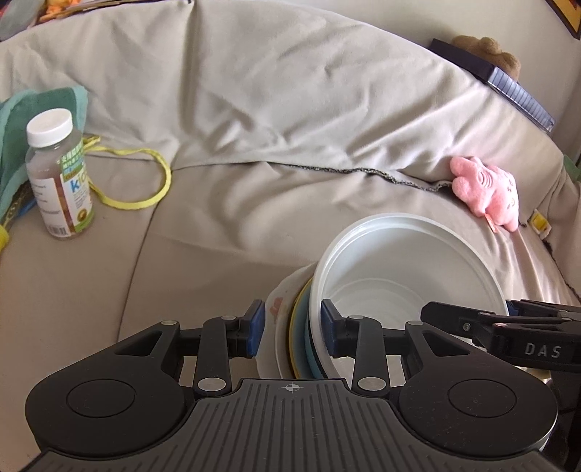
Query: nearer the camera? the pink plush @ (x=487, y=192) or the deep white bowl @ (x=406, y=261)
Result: The deep white bowl.
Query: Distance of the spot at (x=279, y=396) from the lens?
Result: Approximately 5.8 centimeters.
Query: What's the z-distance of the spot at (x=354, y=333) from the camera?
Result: Approximately 9.7 centimeters.
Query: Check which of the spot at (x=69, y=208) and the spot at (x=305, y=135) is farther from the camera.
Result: The spot at (x=305, y=135).
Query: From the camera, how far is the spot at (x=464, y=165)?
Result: Approximately 49.6 centimeters.
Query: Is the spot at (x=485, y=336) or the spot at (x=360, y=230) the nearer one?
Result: The spot at (x=485, y=336).
